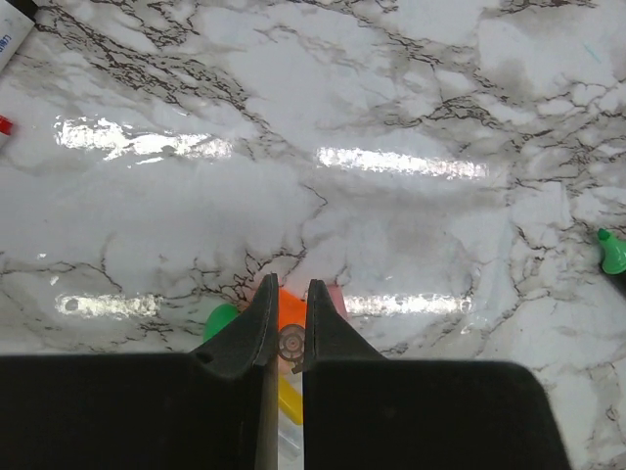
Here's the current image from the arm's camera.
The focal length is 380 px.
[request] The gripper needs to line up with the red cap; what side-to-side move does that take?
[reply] 12.1 centimeters to the left
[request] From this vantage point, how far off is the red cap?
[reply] 15.6 centimeters
